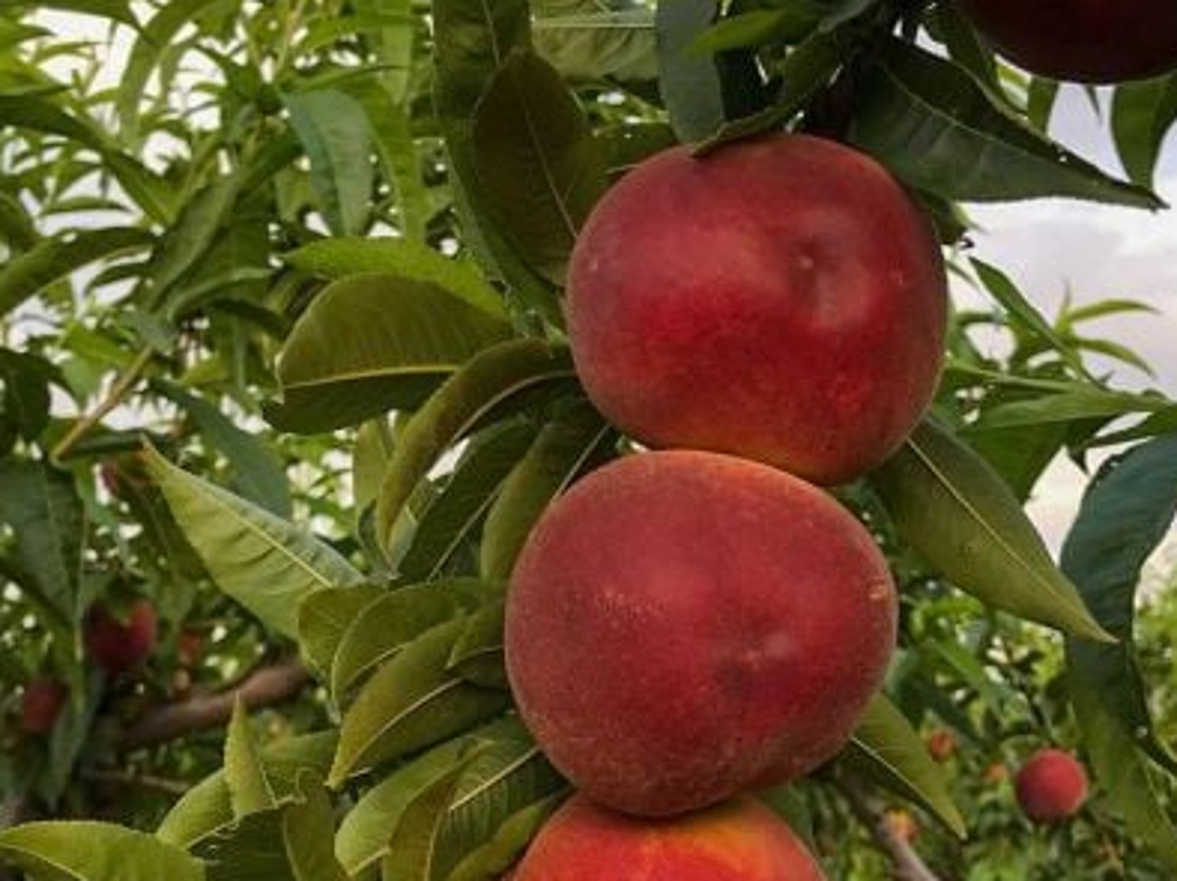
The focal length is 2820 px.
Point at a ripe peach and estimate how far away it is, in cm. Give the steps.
Location: (694, 628)
Endpoints: (509, 676), (891, 580)
Size in pixels = √((891 − 509)² + (676 − 580)²) = 394 px
True size ≈ 8.1 cm
Distance from the camera = focal length × true size / size in pixels = 2820 × 8.1 / 394 = 58.0 cm
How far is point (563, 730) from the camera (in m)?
0.582
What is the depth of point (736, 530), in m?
0.577
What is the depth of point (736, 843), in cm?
59.1
